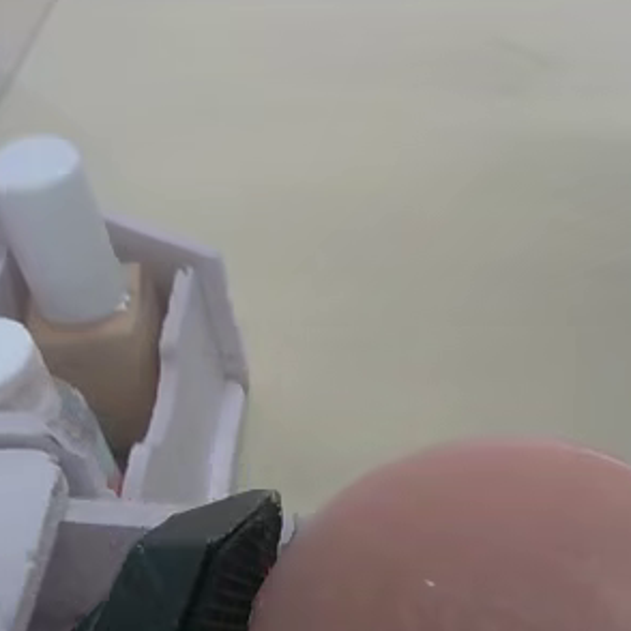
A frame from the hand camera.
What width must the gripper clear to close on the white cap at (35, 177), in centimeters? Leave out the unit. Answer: 2.4
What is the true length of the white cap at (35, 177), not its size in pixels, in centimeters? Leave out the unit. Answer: 4.8
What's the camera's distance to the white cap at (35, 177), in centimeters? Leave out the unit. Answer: 20.5
